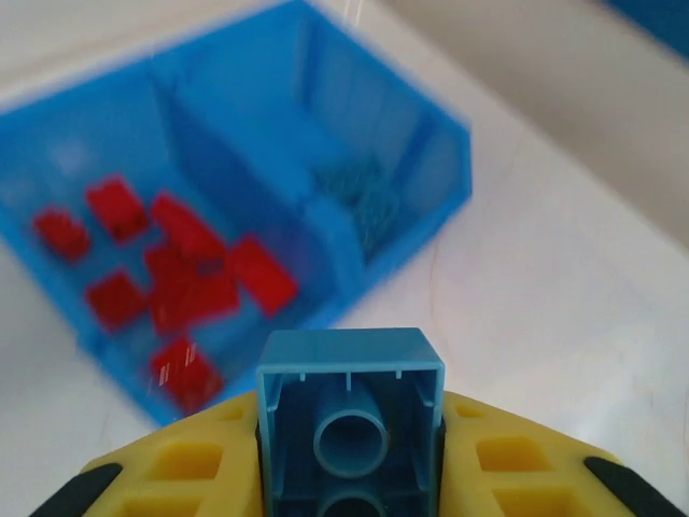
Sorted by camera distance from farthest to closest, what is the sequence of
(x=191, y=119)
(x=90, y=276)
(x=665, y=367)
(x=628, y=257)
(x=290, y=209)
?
(x=628, y=257) > (x=665, y=367) > (x=90, y=276) > (x=191, y=119) > (x=290, y=209)

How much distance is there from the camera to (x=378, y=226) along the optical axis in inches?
15.92

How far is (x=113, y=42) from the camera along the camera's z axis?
1.493 feet

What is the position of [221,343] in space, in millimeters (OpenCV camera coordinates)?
(-97, 67, 331)

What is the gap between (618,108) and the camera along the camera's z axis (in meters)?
0.493

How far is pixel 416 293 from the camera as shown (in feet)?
1.274

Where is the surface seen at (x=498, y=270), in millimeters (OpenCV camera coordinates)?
(152, 13, 418)

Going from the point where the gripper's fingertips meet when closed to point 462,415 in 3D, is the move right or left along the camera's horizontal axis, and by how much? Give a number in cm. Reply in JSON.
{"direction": "right", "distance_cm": 2.0}

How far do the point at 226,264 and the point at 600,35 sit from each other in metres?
0.473

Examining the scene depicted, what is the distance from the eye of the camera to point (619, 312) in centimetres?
42.4

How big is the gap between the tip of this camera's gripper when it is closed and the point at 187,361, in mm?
238

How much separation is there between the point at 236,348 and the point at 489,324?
225 millimetres

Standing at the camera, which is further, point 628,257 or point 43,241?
point 628,257

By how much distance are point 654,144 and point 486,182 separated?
20.8 cm

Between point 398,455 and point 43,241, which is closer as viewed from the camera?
point 398,455

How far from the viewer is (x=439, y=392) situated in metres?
0.071

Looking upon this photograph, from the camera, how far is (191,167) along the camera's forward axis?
1.205 feet

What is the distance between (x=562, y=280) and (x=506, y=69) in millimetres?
309

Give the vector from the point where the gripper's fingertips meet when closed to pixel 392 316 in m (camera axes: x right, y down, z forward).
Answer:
(0.040, 0.016, 0.280)

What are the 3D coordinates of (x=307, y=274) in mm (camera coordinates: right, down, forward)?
(-29, 12, 324)

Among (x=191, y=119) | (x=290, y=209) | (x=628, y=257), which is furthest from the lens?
(x=628, y=257)

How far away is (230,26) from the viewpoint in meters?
0.340

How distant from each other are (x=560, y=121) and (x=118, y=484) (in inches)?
24.45

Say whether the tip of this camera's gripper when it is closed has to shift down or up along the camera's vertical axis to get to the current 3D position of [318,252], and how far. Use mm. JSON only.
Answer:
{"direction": "up", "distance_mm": 38}

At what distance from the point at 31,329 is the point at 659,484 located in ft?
1.691

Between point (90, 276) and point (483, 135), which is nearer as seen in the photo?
point (90, 276)

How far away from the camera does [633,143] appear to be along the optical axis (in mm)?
502
